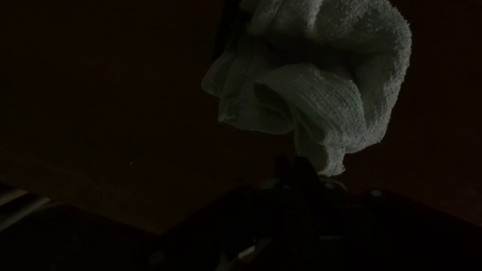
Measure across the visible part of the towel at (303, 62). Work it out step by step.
Real span: about 13.8 cm
Edges: (237, 31), (393, 106)
Span in pixels = sqrt((393 - 237)^2 + (106 - 31)^2) = 173 px
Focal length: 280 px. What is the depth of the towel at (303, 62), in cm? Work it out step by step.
Distance from the camera = focal length * real span / span in pixels = 280 * 13.8 / 173 = 22.3 cm
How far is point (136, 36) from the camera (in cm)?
35.6
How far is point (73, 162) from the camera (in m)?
0.436
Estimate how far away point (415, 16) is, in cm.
31.5
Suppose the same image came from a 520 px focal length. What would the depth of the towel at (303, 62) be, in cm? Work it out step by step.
Distance from the camera = focal length * real span / span in pixels = 520 * 13.8 / 173 = 41.5 cm
